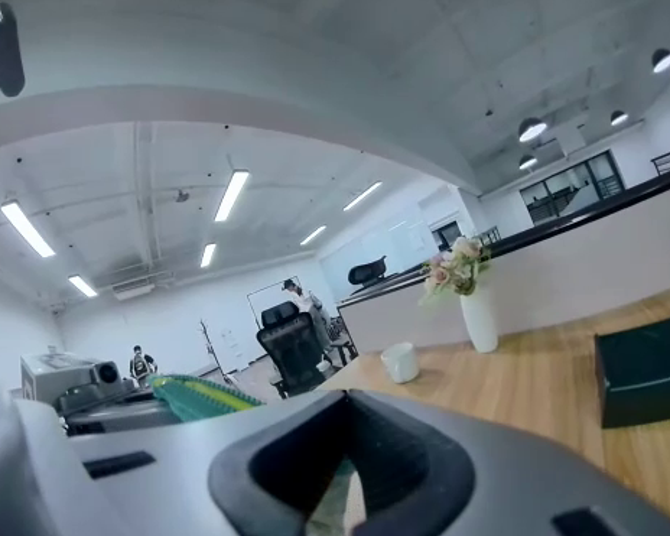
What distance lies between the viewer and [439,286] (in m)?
0.487

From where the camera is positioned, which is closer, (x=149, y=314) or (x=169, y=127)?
(x=169, y=127)

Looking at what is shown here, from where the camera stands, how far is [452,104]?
9.411ft

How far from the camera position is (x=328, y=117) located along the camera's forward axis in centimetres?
135.0

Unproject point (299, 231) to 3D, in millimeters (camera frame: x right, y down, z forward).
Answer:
(-884, -905, 5376)

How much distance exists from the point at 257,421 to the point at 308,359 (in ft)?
6.292

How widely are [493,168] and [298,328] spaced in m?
6.036

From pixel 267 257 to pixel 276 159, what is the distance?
2.763 meters

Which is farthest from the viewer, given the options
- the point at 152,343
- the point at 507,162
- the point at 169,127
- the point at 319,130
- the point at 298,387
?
the point at 507,162

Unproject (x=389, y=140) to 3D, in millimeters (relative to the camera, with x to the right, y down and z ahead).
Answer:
(506, -1229, 1900)

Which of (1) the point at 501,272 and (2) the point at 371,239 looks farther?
(2) the point at 371,239

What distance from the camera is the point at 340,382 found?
0.732 metres

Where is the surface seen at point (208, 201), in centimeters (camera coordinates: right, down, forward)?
(-218.8, -116.7, 344.2)

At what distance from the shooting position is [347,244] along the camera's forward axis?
5.112m

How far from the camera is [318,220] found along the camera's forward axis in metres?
5.350

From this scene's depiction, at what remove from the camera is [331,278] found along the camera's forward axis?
5.111 meters

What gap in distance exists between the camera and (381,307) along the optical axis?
2.728 feet

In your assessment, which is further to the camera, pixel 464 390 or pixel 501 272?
pixel 501 272

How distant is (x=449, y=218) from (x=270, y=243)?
14.100ft

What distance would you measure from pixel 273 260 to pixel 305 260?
2.750 feet

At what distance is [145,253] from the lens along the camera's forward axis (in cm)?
365.3

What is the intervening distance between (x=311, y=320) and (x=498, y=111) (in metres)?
5.021

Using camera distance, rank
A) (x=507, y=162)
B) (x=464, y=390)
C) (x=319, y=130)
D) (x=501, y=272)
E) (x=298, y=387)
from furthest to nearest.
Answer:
(x=507, y=162)
(x=298, y=387)
(x=319, y=130)
(x=501, y=272)
(x=464, y=390)
